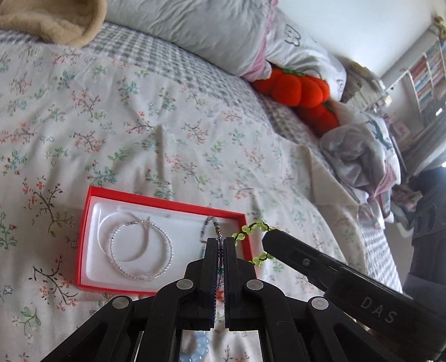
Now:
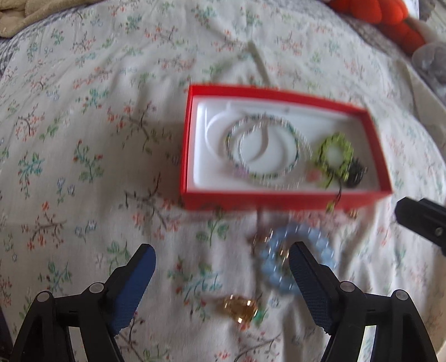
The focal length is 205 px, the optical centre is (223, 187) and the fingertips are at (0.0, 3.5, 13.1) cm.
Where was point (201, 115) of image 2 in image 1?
[96, 214]
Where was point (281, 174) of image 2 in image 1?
[156, 274]
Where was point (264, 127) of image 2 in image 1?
[146, 230]
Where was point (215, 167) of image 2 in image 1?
[103, 263]
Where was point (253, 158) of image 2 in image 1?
[134, 258]
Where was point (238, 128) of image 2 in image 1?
[120, 232]
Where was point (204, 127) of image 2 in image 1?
[97, 224]
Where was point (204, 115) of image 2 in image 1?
[98, 213]
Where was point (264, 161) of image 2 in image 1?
[143, 260]
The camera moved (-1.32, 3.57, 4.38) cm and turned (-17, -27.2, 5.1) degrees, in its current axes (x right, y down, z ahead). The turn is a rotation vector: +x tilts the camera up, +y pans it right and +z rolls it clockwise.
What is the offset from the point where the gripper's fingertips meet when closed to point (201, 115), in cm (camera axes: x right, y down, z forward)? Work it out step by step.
Match in image 1: (96, 214)
Lens distortion: too large to triangulate
Estimated depth ≈ 15.9 cm
Right of the camera ≈ -1.8 cm
Down from the camera ≈ -5.9 cm
From the fingertips = (right, down, depth) - fingertips = (-1.8, -5.9, 15.9) - (0.0, 3.5, 13.1) = (-1.8, -9.4, 2.8) cm
Between the fingers? no
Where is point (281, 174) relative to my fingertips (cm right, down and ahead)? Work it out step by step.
Match in image 1: (156, 274)
Lens distortion: too large to triangulate
Estimated depth ≈ 15.3 cm
Right of the camera ≈ 4.5 cm
Down from the camera ≈ -1.0 cm
From the fingertips = (right, down, depth) - fingertips = (4.5, -1.0, 15.3) - (0.0, 3.5, 13.1) = (4.5, -4.5, 2.2) cm
Between the fingers? no
